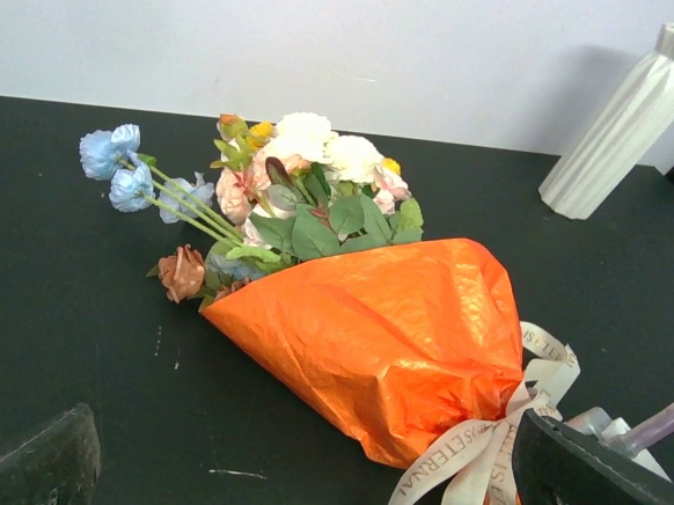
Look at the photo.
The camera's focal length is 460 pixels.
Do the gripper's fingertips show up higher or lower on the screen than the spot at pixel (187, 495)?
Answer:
In the picture, the gripper's fingertips appear higher than the spot at pixel (187, 495).
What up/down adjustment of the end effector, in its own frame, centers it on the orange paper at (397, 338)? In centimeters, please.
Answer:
Move 10.6 centimeters down.
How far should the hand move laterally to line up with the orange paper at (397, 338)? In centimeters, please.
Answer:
About 6.3 centimeters to the right.
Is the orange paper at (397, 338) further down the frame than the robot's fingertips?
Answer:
No.
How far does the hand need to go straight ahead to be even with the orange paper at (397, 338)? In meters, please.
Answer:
0.205 meters forward.
